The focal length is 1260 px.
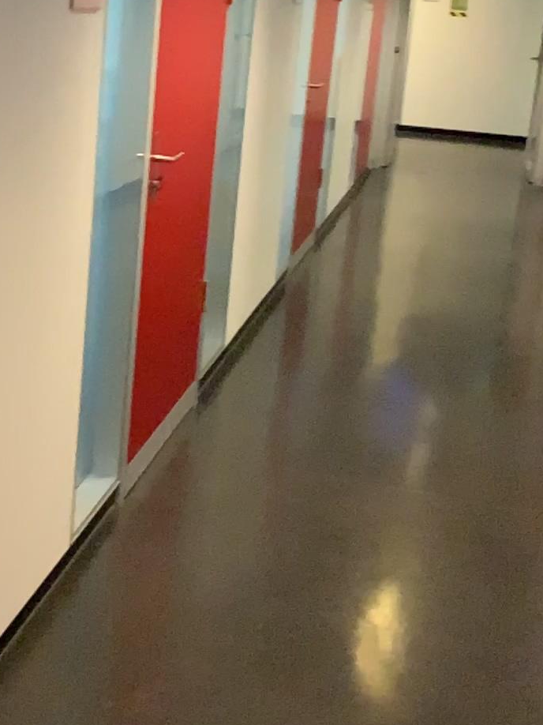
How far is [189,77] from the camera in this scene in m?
4.16

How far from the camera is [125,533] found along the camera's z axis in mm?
3713

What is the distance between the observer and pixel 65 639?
3.10 metres

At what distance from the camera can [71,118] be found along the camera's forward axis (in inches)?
115

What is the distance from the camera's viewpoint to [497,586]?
3.63m

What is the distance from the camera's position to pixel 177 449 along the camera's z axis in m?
4.36

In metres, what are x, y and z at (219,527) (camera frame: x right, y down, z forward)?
(-0.16, 0.48, 3.80)

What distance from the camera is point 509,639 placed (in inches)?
132

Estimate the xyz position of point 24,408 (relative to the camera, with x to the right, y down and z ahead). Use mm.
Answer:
(-568, 107, 2885)

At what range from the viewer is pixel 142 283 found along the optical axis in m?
3.96

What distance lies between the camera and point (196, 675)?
302 cm
